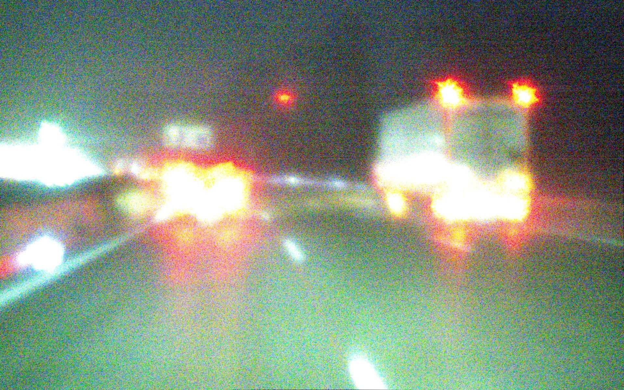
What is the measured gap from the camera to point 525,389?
818cm

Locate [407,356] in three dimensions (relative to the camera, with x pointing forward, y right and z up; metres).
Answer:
(9.52, 0.83, -1.40)

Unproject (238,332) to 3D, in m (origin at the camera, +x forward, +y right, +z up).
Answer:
(10.99, -0.71, -1.39)

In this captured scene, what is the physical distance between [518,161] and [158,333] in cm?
2263

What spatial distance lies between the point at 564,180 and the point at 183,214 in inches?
433

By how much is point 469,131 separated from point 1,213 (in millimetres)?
16564

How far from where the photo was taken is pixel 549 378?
330 inches

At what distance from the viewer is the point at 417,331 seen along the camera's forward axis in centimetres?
1115

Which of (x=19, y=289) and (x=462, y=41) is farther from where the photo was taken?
(x=462, y=41)

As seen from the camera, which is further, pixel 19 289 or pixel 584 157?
pixel 584 157

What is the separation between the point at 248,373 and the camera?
864 cm

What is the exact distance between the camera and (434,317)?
39.7 ft

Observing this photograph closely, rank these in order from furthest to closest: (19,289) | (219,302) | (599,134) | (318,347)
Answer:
1. (599,134)
2. (19,289)
3. (219,302)
4. (318,347)

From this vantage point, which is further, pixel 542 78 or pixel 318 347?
pixel 542 78

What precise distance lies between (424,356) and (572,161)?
931 inches

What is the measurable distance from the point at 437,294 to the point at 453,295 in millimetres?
217

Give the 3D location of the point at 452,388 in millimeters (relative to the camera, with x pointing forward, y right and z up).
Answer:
(7996, 1021, -1409)

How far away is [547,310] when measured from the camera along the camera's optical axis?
12588mm

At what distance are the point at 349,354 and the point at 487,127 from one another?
2313 cm

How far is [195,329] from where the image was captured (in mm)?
11110

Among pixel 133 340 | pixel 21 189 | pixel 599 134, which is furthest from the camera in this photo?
pixel 599 134

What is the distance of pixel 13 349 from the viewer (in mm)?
9850

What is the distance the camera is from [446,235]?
3221cm
